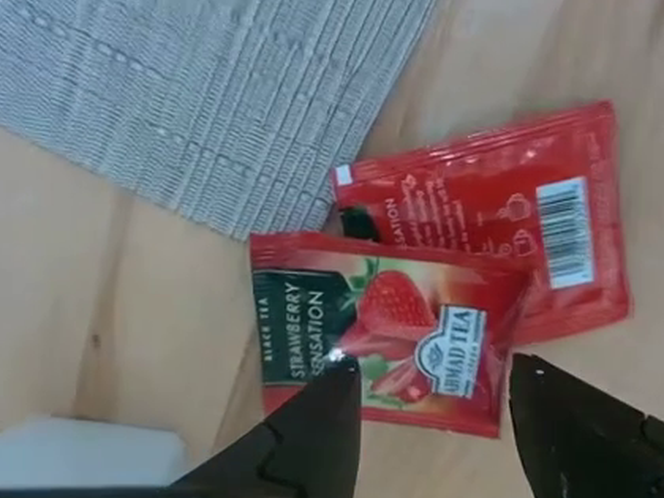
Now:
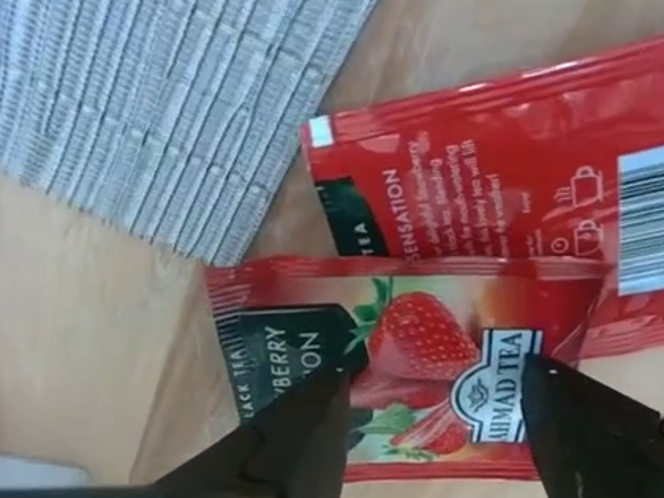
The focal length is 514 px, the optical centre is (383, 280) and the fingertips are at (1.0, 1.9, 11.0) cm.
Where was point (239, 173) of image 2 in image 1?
[308, 191]
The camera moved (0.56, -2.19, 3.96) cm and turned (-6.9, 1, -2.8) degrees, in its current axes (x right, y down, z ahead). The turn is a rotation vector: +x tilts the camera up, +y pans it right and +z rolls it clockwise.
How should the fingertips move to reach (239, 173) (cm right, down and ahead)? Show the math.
Match in image 1: (308, 191)
Lens distortion: small
With the camera's turn undone = (308, 191) rotated by (6.9, -1, 2.8) degrees = (303, 121)
Shift in x = 303 − 239 = 64 px
Pixels from centre = 303 − 383 = -80 px
Depth = (focal length × move right − pixels from centre × move ahead) / shift = (514 × 0.56 − (-80) × 3.96) / 64 = (287.84 − (-316.8)) / 64 = 604.64 / 64 = 9.4 cm
Right of the camera = (x − centre x) × depth / focal length = (239 − 383) × 9.4 / 514 = -2.6 cm
Down from the camera = (y − centre y) × depth / focal length = (173 − 280) × 9.4 / 514 = -2.0 cm
Offset = (right, down, depth) − fingertips = (-2.6, -2.0, 9.4) − (1.0, 1.9, 11.0) = (-3.6, -3.9, -1.6) cm
Between the fingers? no
